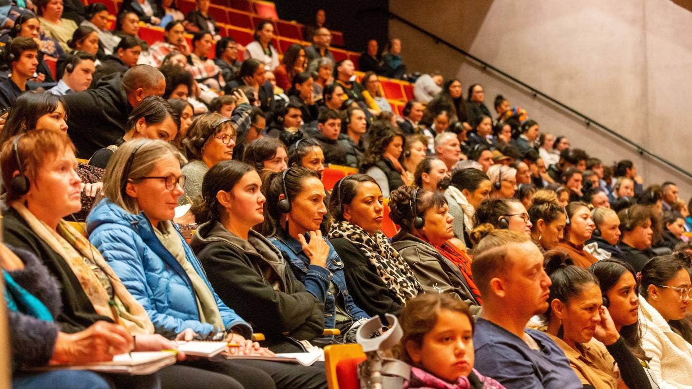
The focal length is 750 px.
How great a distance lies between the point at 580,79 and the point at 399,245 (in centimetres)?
645

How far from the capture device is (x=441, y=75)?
32.5 ft

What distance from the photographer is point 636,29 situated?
334 inches

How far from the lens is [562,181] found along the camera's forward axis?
22.1 feet

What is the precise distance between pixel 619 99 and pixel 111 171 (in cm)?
757

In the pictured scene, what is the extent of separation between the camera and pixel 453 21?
1002 cm

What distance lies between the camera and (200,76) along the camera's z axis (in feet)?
18.2

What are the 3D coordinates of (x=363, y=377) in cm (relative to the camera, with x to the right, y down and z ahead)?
(4, 41, 169)

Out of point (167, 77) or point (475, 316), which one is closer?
point (475, 316)

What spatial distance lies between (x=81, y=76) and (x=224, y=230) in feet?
6.53

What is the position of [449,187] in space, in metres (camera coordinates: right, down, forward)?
(0.58, -0.04, 4.20)

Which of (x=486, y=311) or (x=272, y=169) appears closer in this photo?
(x=486, y=311)

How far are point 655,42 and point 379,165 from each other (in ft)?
16.7

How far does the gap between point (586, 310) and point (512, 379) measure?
2.07ft

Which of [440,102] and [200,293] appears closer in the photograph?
[200,293]

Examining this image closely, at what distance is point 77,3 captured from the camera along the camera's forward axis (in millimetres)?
5859

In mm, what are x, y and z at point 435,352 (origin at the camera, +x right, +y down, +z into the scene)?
(216, 379, 1798)

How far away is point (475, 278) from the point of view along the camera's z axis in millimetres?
2301

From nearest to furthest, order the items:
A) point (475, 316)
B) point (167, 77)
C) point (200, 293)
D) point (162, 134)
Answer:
point (200, 293) < point (475, 316) < point (162, 134) < point (167, 77)

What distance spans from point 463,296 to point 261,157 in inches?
46.4

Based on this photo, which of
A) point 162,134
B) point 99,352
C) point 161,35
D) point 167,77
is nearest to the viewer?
point 99,352

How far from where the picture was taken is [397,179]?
480 centimetres

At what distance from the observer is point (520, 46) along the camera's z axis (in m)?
9.41
